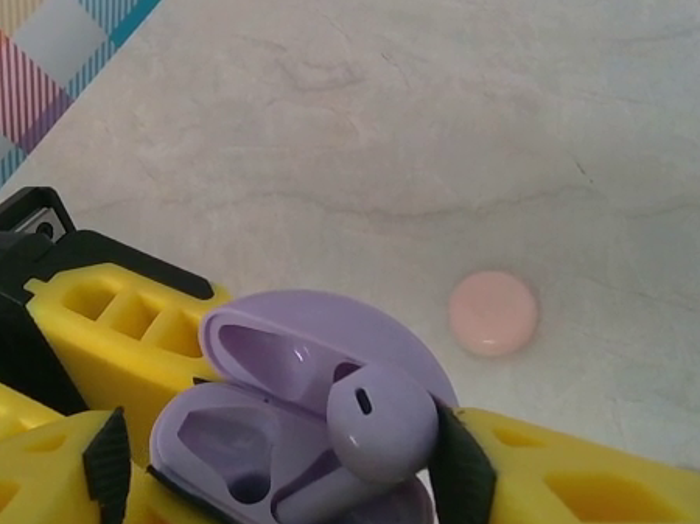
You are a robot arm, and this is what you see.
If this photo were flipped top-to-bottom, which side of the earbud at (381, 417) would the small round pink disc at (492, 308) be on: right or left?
right
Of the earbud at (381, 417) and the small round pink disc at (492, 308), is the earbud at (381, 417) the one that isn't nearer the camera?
no
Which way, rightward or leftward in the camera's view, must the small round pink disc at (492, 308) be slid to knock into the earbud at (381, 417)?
leftward
